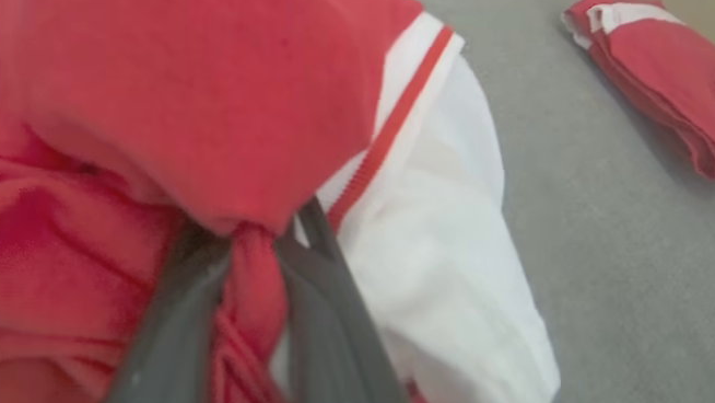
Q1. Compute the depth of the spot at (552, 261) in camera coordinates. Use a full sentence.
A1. Along the camera's viewing axis, the spot at (552, 261) is 28.3 cm out.

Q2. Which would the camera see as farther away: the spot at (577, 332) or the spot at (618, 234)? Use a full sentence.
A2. Of the spot at (577, 332) and the spot at (618, 234), the more remote from the camera is the spot at (618, 234).

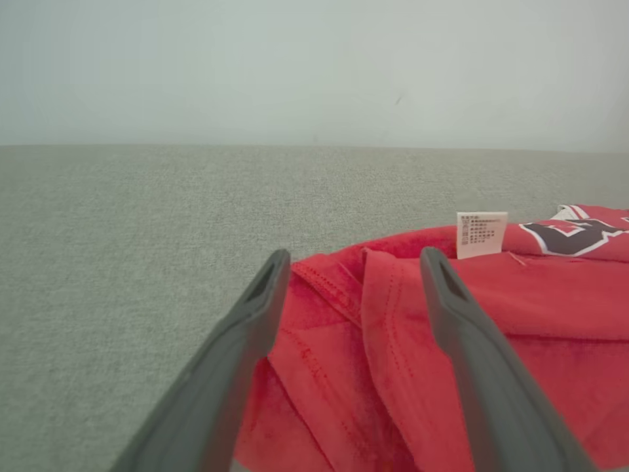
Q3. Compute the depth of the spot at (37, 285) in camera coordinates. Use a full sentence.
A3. Along the camera's viewing axis, the spot at (37, 285) is 17.8 cm out.

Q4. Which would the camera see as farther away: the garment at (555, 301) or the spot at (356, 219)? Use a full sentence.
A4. Of the garment at (555, 301) and the spot at (356, 219), the more remote from the camera is the spot at (356, 219).

